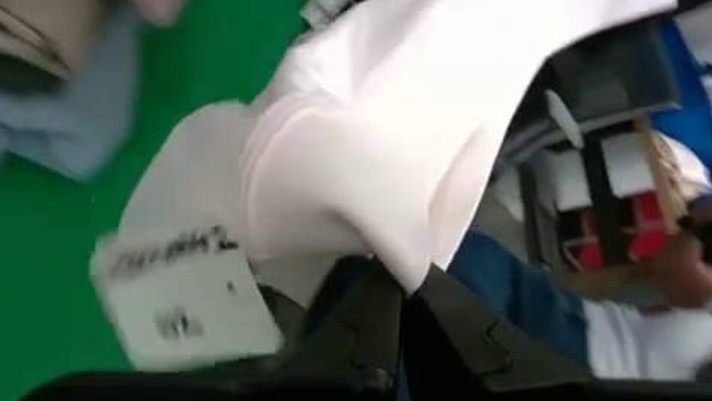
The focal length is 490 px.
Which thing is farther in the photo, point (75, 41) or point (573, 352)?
point (573, 352)

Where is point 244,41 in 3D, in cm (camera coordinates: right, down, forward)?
(-9.0, -12.7, 38.2)

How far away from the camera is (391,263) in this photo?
0.095 metres

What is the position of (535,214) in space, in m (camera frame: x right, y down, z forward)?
(0.932, 0.069, 2.569)

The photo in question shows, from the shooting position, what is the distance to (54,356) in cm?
21.8

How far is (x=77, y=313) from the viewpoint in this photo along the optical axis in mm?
231

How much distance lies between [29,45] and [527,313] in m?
0.690

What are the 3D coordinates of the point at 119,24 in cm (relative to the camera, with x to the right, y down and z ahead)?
(-11.7, -8.7, 23.4)

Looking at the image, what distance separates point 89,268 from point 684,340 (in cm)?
75.2

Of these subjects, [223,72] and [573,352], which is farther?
[573,352]

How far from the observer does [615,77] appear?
1796mm

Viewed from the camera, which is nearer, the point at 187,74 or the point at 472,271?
the point at 187,74

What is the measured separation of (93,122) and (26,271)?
7.6 cm

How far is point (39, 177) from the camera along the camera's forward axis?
0.760 ft

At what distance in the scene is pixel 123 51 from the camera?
9.45 inches

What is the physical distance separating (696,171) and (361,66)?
2112mm

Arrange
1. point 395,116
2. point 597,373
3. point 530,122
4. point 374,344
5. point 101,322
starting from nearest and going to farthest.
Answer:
point 374,344 < point 395,116 < point 101,322 < point 597,373 < point 530,122

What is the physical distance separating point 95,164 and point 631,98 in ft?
6.268

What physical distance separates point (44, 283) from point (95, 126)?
7.8 centimetres

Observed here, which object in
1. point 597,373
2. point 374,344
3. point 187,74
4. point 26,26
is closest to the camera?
point 374,344

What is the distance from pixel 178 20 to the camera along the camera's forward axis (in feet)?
1.085

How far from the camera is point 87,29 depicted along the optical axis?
0.643ft

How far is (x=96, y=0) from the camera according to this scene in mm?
200
